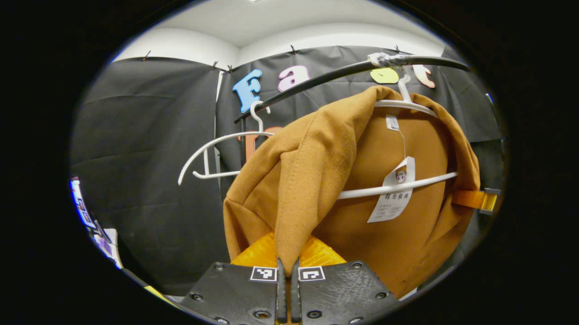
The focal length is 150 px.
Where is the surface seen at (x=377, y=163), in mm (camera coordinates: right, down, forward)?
(78, 1, 113)

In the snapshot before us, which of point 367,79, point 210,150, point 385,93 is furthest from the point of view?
point 210,150

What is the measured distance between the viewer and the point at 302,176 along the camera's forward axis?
0.092m

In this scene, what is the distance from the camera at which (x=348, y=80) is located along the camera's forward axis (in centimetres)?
60.1

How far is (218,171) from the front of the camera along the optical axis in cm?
90.3

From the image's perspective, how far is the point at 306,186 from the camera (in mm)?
90

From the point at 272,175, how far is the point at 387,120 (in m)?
0.122

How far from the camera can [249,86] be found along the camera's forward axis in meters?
0.820

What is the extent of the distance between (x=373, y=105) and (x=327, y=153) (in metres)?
0.068

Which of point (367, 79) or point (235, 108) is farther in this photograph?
point (235, 108)

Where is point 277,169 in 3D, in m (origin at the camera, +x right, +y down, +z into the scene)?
(-0.009, 0.006, 0.110)

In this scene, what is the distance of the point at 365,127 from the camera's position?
4.57 inches

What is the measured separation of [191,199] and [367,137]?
2.973ft

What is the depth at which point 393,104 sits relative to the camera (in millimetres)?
103

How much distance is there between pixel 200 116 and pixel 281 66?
0.640 m

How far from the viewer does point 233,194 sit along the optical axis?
0.113 meters

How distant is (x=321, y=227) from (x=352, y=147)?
89mm

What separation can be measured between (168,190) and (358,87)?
1.178 m

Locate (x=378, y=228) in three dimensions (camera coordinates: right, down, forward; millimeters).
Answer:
(96, 80, 121)

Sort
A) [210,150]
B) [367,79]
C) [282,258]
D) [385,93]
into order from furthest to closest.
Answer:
[210,150], [367,79], [385,93], [282,258]

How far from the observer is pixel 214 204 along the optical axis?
2.659 feet

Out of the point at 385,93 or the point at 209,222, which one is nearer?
the point at 385,93

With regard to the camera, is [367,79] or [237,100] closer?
[367,79]
